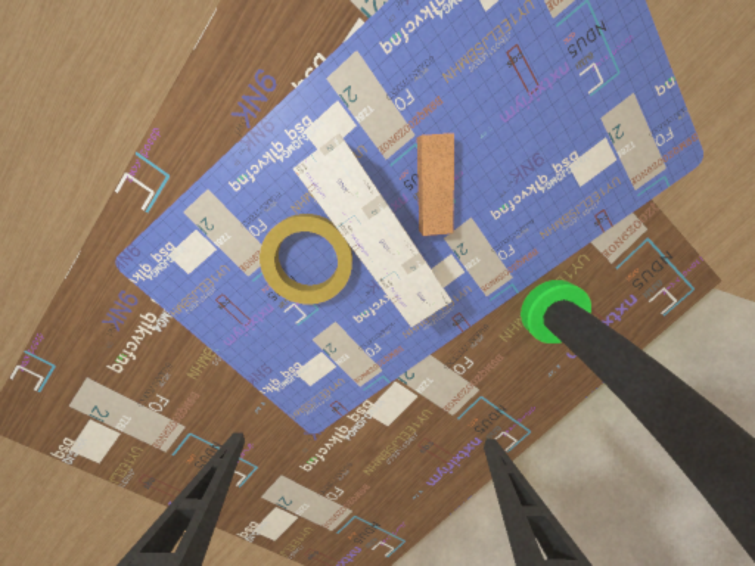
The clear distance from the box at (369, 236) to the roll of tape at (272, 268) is 1 cm.
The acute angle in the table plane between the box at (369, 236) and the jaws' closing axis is 53°.
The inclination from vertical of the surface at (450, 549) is 0°.
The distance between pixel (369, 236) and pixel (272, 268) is 14 cm.
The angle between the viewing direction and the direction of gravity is 20°.
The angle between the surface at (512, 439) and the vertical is 90°.
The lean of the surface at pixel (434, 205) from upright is 90°.
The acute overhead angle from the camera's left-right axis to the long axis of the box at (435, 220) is 86°.
